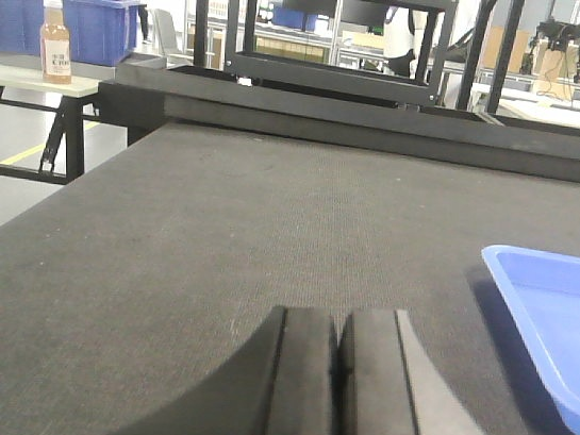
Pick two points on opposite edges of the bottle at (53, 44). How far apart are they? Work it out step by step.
Physical span ~ 7.5 cm
Opposite edges: (41, 45), (69, 44)
Span in pixels = sqrt((69 - 41)**2 + (45 - 44)**2) = 28 px
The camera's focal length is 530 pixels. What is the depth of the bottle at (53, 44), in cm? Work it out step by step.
Depth = focal length * physical span / span in pixels = 530 * 7.5 / 28 = 142.0 cm
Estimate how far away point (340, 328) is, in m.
0.424
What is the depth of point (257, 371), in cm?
8.6
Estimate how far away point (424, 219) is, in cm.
66.9
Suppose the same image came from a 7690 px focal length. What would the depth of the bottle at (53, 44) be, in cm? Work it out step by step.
Depth = focal length * physical span / span in pixels = 7690 * 7.5 / 28 = 2059.8 cm
